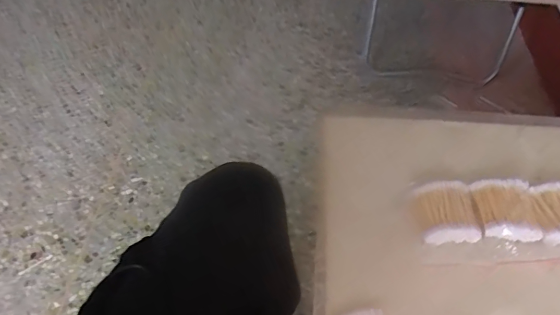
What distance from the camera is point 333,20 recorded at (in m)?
1.44

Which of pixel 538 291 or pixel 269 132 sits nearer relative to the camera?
pixel 538 291

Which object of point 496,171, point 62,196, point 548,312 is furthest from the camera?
point 62,196

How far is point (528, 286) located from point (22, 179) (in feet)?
3.63

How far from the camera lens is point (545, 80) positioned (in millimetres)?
1202

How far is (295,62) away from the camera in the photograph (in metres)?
1.34

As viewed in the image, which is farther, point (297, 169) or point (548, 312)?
point (297, 169)

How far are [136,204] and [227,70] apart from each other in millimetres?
514

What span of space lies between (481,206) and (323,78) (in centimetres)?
84.6

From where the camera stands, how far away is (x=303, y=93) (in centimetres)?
124.2

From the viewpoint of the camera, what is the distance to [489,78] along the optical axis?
47.59 inches

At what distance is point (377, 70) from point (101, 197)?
864mm

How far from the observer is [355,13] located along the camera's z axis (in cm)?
146.3

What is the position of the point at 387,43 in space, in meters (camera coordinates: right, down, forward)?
(0.351, -0.371, 1.351)

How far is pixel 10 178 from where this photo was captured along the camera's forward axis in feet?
3.48

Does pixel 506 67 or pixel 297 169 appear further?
pixel 506 67

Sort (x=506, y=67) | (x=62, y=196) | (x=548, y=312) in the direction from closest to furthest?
(x=548, y=312) → (x=62, y=196) → (x=506, y=67)

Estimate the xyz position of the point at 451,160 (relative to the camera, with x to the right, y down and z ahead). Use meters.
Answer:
(0.223, 0.004, 0.537)

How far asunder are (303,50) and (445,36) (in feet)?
1.44

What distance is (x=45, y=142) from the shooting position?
1121mm

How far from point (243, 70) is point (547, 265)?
975 mm

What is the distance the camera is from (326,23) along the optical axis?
4.680 feet

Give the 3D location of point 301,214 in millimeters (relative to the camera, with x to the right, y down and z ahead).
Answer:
(51, 134, 979)
